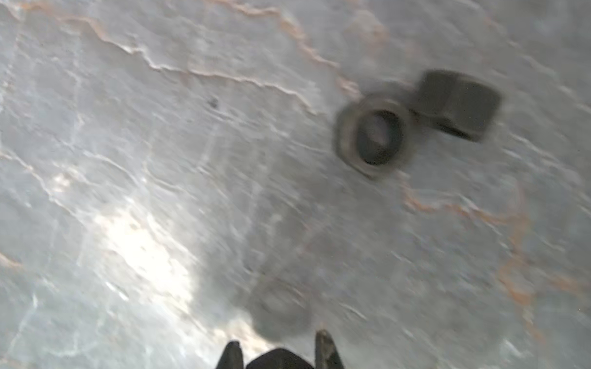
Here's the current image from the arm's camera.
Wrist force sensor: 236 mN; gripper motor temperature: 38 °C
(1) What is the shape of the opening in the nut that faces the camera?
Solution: Round
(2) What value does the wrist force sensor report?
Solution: 236 mN
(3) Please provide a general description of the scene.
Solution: The camera looks down on a grey, marble-like surface with white and rust-coloured veins and a bright reflection towards the lower left. Dark metal nuts rest on it in the upper right, and the dark tips of a gripper are visible at the bottom edge. The image is slightly blurred.
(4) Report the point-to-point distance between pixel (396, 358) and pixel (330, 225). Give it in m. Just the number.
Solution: 0.052
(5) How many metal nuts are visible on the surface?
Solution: Two
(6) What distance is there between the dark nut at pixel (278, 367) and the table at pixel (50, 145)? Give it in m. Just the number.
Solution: 0.090
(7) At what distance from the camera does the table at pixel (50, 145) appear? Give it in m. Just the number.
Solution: 0.094
